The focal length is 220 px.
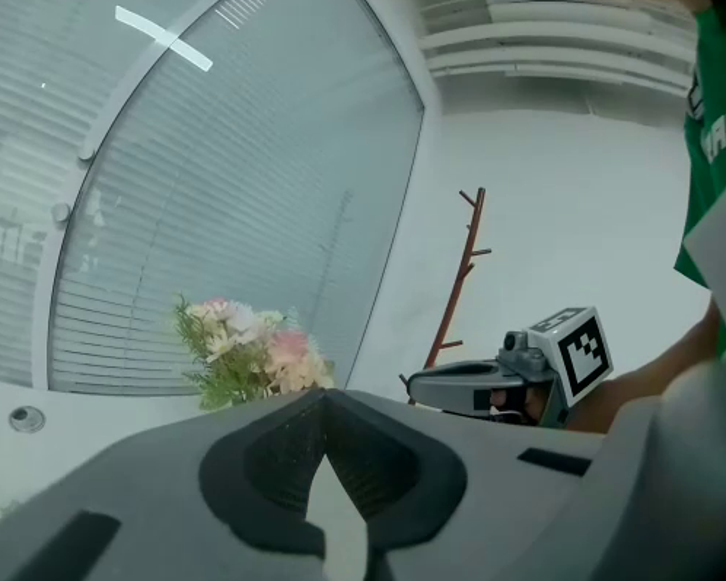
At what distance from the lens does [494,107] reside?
131.6cm

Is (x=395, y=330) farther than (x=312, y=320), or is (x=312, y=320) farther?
(x=395, y=330)

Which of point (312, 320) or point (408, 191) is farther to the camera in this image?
point (408, 191)

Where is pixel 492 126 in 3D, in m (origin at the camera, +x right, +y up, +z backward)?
(0.979, 1.154, -1.294)

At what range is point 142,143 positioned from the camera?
8.91 inches

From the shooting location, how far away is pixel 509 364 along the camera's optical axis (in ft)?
0.67

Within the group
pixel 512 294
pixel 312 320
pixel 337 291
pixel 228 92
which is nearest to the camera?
pixel 228 92

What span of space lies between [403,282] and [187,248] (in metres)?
0.97

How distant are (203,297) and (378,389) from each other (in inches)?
36.93

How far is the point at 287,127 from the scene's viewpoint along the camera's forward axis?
0.48 metres

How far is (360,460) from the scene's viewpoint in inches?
3.00

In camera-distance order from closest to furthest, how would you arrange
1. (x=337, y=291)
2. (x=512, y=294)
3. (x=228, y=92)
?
1. (x=228, y=92)
2. (x=337, y=291)
3. (x=512, y=294)

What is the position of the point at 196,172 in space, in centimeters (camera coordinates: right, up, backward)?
(-33.1, 24.3, -33.3)

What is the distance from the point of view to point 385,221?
3.407 feet

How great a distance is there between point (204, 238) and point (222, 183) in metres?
0.13

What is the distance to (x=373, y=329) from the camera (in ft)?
3.68

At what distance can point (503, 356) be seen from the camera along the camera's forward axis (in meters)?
0.22

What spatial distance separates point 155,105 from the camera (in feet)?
0.71

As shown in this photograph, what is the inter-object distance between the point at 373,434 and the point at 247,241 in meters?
0.52

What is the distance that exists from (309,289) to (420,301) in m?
0.62

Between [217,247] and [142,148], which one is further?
[217,247]

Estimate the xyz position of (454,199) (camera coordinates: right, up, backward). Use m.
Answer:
(0.543, 0.522, -1.216)

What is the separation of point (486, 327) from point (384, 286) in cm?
56.1
